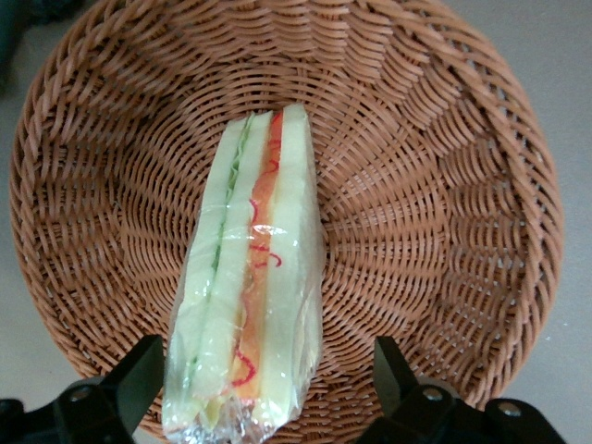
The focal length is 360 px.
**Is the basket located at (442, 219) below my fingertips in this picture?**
no

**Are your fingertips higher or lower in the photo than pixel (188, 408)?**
higher

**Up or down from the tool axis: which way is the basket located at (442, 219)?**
up

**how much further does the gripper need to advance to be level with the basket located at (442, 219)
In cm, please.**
5.4 cm

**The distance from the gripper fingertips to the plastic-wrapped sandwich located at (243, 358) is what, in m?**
0.035 m

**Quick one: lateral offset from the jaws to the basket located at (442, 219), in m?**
right 0.097 m

